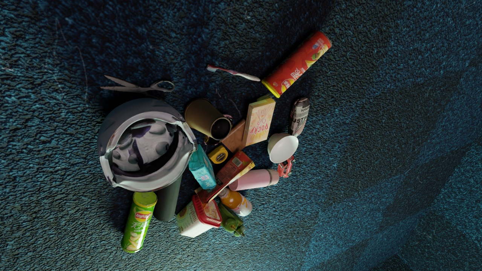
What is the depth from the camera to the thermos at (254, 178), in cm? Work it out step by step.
Edges: (229, 184), (279, 177)
Real size across the line of sight: about 18.5 cm
Size in the image = sqrt((279 - 229)^2 + (184 - 177)^2) = 50 px
Focal length: about 350 px
Distance from the camera = focal length * real size / size in the image = 350 * 18.5 / 50 = 129.5 cm
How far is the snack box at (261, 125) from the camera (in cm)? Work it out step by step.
Edges: (263, 99), (254, 143)
Real size across the line of sight: about 14.0 cm
Size in the image = sqrt((263 - 254)^2 + (143 - 99)^2) = 45 px
Distance from the camera = focal length * real size / size in the image = 350 * 14.0 / 45 = 108.9 cm
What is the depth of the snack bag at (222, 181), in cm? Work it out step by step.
Edges: (198, 196), (248, 156)
Real size across the line of sight: about 20.6 cm
Size in the image = sqrt((248 - 198)^2 + (196 - 156)^2) = 64 px
Distance from the camera = focal length * real size / size in the image = 350 * 20.6 / 64 = 112.7 cm
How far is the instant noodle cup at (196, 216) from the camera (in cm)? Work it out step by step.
Edges: (176, 222), (217, 205)
Real size across the line of sight: about 15.1 cm
Size in the image = sqrt((217 - 176)^2 + (222 - 205)^2) = 44 px
Distance from the camera = focal length * real size / size in the image = 350 * 15.1 / 44 = 120.1 cm
